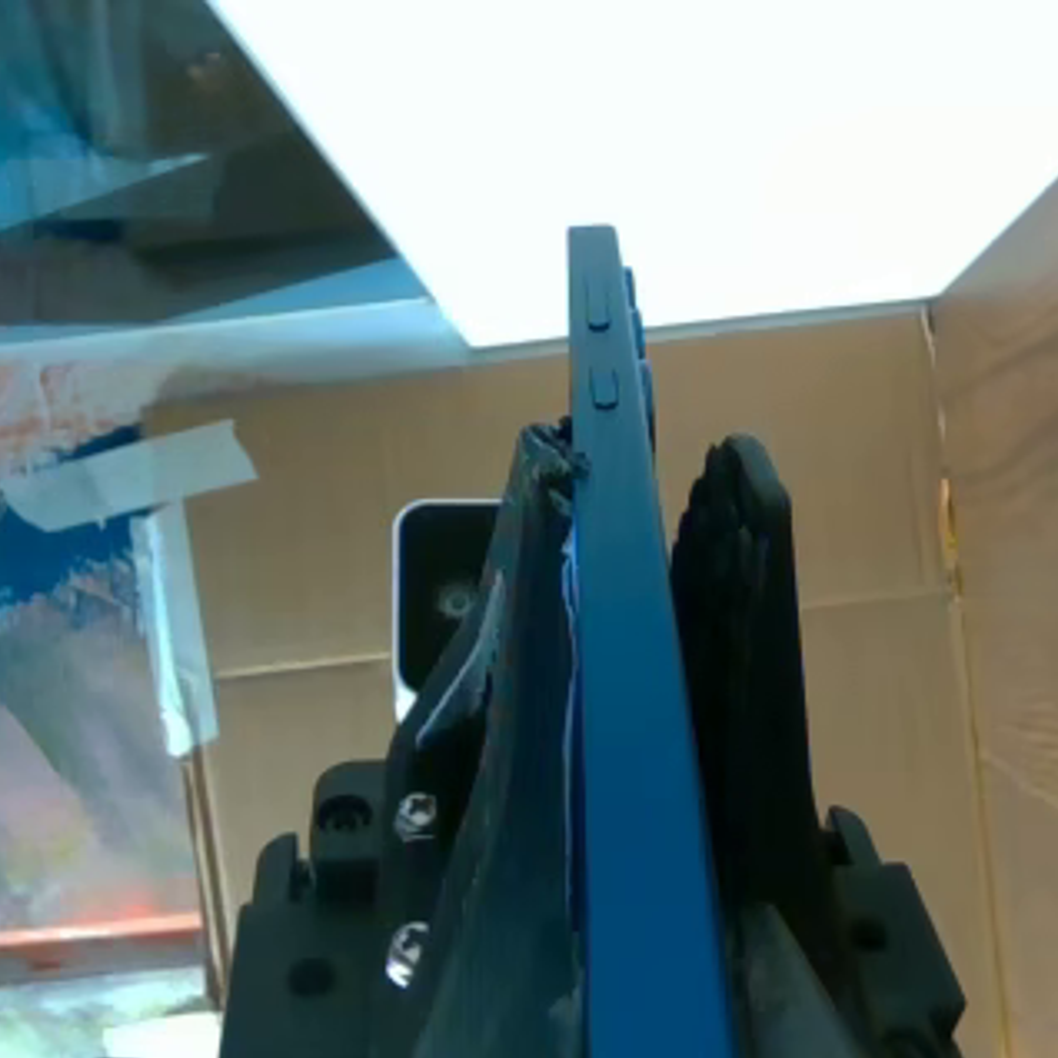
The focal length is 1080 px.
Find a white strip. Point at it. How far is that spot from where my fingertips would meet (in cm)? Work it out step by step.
Where the fingertips would meet: pixel (632, 990), depth ≈ 9.5 cm
White strip: pixel (168, 467), depth ≈ 81.8 cm
Forward = object depth − fingertip depth = 81.8 − 9.5 = 72.3 cm
Right of the fingertips ≈ -35.4 cm
Down from the fingertips ≈ -13.0 cm
Distance = √(forward² + right² + down²) = √(72.3² + (-35.4)² + (-13.0)²) = 81.5 cm
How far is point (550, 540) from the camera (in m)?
0.107
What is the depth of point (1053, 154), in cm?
54.1
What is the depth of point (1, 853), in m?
0.836
